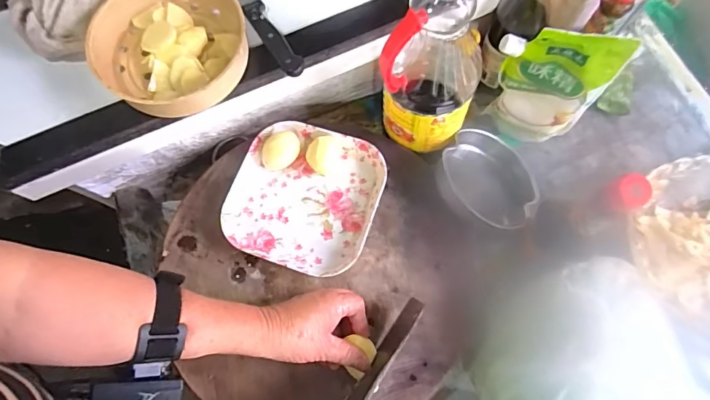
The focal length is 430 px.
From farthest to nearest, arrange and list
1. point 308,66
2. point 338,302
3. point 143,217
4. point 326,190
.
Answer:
point 143,217, point 326,190, point 308,66, point 338,302

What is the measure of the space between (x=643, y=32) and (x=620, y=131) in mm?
182

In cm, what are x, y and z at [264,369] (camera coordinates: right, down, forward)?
(-10.2, 19.0, 48.7)

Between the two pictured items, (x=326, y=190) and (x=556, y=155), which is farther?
(x=556, y=155)

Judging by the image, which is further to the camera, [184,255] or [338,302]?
[184,255]

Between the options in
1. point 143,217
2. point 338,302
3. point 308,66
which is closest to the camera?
point 338,302

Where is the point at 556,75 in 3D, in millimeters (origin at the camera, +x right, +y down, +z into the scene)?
(242, -149, 521)

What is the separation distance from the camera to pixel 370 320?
19.56 inches

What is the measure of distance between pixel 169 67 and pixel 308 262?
0.263 m

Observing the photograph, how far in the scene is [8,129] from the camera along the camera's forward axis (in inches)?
18.52

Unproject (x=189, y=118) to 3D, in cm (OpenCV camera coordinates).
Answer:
(-18.7, -9.2, 48.9)

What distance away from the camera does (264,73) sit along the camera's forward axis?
0.476 meters

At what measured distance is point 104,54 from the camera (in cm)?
46.7

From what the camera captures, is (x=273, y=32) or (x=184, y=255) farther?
(x=184, y=255)

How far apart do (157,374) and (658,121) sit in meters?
0.722

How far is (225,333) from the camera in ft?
1.234

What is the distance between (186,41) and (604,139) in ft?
1.883

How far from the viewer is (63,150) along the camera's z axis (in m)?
0.456

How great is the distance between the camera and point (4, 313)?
283 millimetres

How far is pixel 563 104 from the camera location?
0.557m

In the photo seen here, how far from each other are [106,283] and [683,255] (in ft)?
2.103

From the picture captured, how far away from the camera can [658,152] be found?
625 millimetres

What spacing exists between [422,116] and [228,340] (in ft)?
1.026
